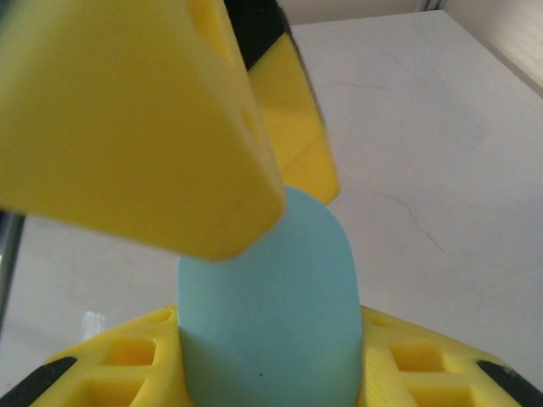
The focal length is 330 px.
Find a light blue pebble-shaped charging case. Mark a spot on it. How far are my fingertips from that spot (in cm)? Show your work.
Where the fingertips would meet: at (274, 322), depth: about 9.4 cm
Light blue pebble-shaped charging case: at (270, 321), depth: about 6.9 cm
Ahead = object depth - fingertip depth = 6.9 - 9.4 = -2.5 cm
Right of the fingertips: about -0.1 cm
Down from the fingertips: about -0.9 cm
Total distance = sqrt(ahead^2 + right^2 + down^2) = sqrt((-2.5)^2 + (-0.1)^2 + (-0.9)^2) = 2.7 cm
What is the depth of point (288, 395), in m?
0.068
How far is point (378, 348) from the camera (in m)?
0.068
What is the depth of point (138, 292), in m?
0.312
